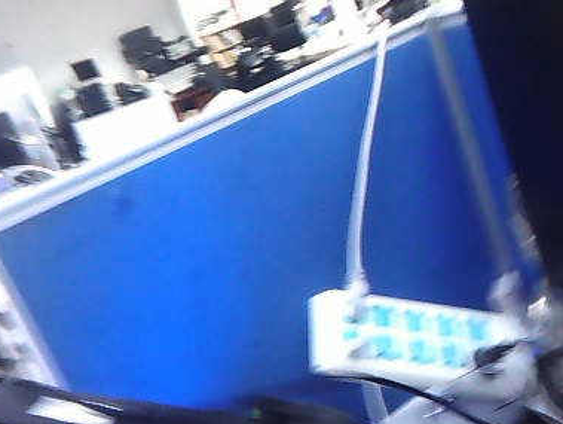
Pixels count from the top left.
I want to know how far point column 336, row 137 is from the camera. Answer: Somewhere near 0.814m.
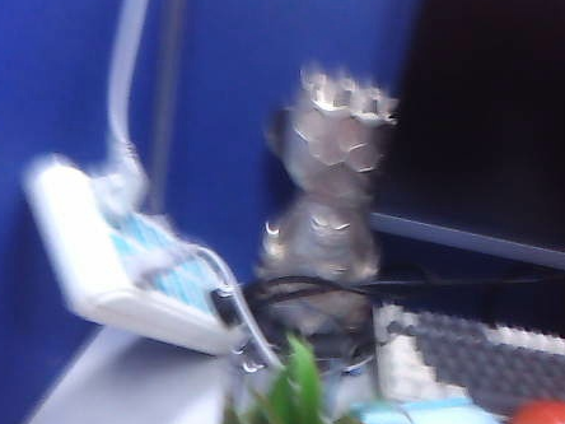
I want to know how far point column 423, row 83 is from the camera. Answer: Somewhere near 0.456m.
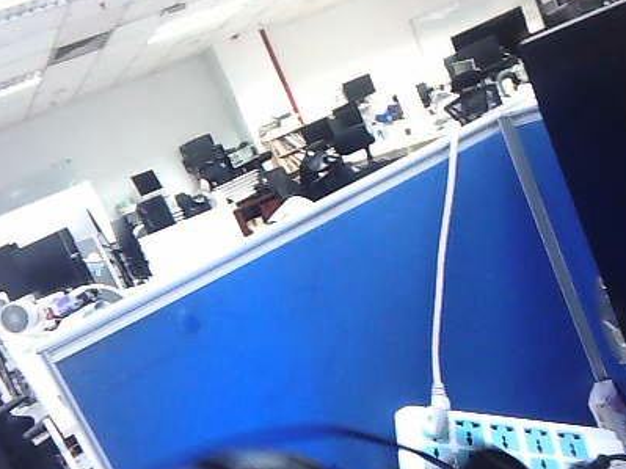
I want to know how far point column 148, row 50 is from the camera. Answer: Somewhere near 6.429m.
